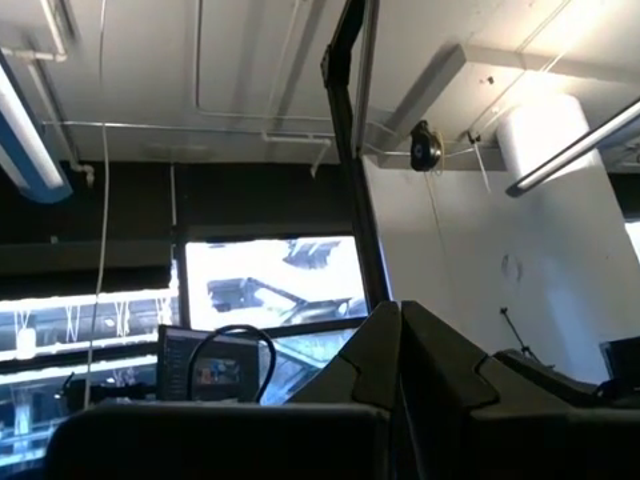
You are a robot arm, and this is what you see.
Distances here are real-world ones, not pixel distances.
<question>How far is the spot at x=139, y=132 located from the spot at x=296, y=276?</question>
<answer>1.63m</answer>
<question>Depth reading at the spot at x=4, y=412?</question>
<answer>2.92m</answer>
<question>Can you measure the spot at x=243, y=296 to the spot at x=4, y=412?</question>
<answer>1.69m</answer>
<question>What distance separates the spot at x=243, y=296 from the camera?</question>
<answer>3.60m</answer>
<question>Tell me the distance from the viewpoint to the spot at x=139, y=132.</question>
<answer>3.26m</answer>
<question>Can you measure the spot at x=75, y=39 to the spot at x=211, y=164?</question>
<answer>1.52m</answer>
